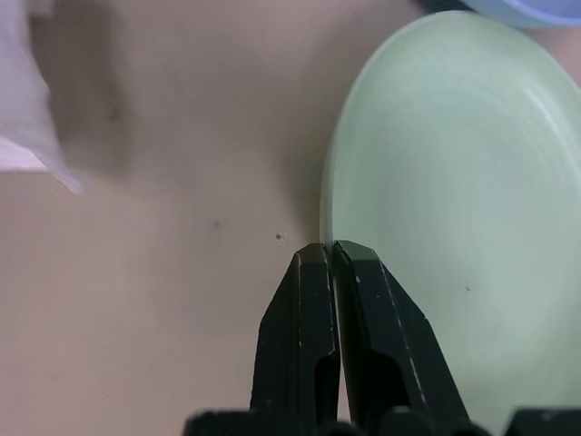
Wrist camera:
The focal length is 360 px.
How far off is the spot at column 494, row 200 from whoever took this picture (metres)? 0.169
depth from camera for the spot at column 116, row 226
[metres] 0.114
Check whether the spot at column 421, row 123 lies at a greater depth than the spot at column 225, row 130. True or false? true
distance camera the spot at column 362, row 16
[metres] 0.159
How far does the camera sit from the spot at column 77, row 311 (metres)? 0.110
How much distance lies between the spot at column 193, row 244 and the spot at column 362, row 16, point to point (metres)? 0.124
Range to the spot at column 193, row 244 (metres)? 0.124
